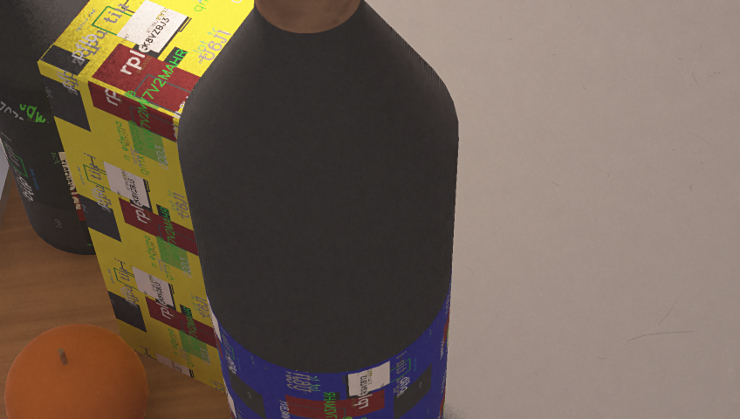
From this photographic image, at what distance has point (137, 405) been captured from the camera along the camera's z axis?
63.4cm

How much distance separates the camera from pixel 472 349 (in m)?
0.69

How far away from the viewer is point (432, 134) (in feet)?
1.47

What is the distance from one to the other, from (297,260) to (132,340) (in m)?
0.25

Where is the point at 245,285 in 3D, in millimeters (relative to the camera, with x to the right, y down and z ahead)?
(-39, 24, 472)

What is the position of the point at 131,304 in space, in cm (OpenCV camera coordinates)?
(-10.4, 4.1, 64.9)

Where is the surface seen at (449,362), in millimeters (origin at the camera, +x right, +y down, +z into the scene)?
(36, 70, 683)

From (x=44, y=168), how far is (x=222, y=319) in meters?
0.18

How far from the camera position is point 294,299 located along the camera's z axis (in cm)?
46.7

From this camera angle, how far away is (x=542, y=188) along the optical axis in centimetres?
73.7

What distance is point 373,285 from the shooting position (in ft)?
1.53

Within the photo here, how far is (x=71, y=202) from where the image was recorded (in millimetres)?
676

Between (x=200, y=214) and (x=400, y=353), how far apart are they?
9.3 cm

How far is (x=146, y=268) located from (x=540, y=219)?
210 mm

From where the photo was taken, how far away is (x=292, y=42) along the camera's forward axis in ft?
1.34

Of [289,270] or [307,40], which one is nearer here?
[307,40]

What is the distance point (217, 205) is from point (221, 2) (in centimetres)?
11.7

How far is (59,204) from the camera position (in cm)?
67.8

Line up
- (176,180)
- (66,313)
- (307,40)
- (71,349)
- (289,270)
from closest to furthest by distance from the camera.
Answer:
(307,40), (289,270), (176,180), (71,349), (66,313)

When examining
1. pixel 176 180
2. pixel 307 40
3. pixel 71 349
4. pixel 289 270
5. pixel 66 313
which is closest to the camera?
pixel 307 40

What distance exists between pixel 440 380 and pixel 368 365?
68 millimetres

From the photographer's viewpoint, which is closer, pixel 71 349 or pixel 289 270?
pixel 289 270

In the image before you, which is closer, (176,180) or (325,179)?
(325,179)
